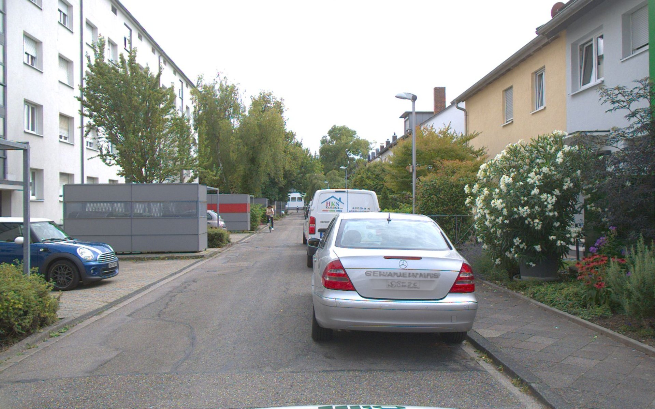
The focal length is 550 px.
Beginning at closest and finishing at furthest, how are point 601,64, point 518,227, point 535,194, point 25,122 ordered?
point 535,194 < point 518,227 < point 601,64 < point 25,122

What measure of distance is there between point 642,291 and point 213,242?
1820 cm

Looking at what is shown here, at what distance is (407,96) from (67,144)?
19559 mm

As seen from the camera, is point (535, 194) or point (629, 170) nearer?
point (629, 170)

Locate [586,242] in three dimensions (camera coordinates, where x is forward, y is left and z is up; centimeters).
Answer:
(942, -434, -67)

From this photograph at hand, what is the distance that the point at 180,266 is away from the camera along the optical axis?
613 inches

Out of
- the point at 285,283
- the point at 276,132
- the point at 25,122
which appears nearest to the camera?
the point at 285,283

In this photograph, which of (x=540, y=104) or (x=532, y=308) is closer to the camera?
(x=532, y=308)

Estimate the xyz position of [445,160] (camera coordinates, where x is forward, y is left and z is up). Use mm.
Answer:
(17541, -3569, 1230)

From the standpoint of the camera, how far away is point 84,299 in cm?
1001

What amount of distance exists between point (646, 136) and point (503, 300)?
3068mm

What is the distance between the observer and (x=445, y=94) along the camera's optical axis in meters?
39.3

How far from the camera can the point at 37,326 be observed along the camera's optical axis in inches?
268

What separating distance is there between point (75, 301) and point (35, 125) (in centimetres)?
1859

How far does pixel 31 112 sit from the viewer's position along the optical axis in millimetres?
24741

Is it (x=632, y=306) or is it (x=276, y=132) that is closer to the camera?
(x=632, y=306)

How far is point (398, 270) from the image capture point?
547 centimetres

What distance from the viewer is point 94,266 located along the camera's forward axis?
1131 cm

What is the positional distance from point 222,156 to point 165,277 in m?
38.3

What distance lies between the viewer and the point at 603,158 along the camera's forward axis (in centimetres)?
882

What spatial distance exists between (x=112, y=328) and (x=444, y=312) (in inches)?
176

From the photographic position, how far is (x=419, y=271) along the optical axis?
5.48 m

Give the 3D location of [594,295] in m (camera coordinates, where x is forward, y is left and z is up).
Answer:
(7.33, -3.49, -1.20)
